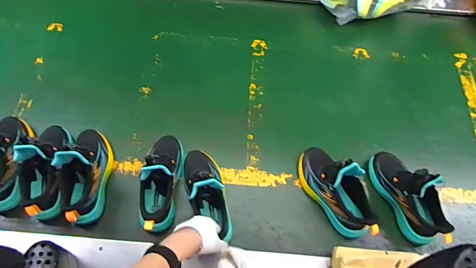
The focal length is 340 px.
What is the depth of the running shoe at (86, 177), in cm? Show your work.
Edge pixels: (91, 129), (70, 223)
Physical size across the line of sight ~ 20.8 cm
Size in the image = sqrt((91 - 70)**2 + (223 - 129)**2) = 96 px
Distance = focal length * physical size / size in the image = 340 * 20.8 / 96 = 73.7 cm
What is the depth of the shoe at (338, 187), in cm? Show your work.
Edge pixels: (308, 148), (377, 234)
Physical size across the line of sight ~ 23.8 cm
Size in the image = sqrt((377 - 308)**2 + (234 - 148)**2) = 110 px
Distance = focal length * physical size / size in the image = 340 * 23.8 / 110 = 73.6 cm
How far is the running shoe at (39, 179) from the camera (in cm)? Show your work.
Edge pixels: (55, 125), (38, 220)
Physical size across the line of sight ~ 20.9 cm
Size in the image = sqrt((55 - 38)**2 + (220 - 125)**2) = 97 px
Distance = focal length * physical size / size in the image = 340 * 20.9 / 97 = 73.3 cm
